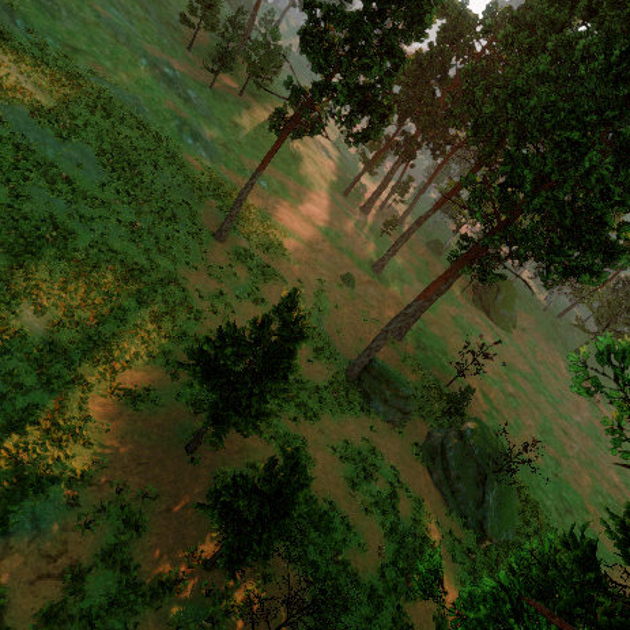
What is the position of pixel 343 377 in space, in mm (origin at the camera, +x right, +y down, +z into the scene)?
(2058, 4223, 31139)

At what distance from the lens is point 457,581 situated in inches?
968

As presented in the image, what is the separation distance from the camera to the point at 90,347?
20.4m

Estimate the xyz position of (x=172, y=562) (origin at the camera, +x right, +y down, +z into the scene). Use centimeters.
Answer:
(-482, 830, 1603)

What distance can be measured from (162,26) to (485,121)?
136 feet

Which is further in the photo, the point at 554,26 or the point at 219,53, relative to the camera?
the point at 219,53

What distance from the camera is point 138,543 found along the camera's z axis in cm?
1584

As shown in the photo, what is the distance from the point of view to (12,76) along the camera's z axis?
972 inches

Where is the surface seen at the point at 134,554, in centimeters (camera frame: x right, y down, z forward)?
(-591, 775, 1553)

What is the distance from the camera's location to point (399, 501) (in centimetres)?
2592

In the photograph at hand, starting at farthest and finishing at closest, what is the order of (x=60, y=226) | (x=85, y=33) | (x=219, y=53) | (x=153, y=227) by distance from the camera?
(x=219, y=53)
(x=85, y=33)
(x=153, y=227)
(x=60, y=226)

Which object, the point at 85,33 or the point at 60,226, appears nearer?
the point at 60,226

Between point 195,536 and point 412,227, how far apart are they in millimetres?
34450

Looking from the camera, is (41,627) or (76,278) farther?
(76,278)

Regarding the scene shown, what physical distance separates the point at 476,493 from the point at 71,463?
76.9ft

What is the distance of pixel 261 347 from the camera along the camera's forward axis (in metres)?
16.9

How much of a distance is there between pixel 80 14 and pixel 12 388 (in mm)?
33143

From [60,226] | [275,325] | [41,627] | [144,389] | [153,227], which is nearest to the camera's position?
[41,627]

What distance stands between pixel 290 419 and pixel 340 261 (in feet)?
70.6

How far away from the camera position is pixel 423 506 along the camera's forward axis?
27.0m

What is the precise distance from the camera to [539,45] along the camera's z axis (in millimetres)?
31512

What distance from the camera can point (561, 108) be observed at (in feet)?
69.0

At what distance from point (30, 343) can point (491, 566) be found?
27095 millimetres
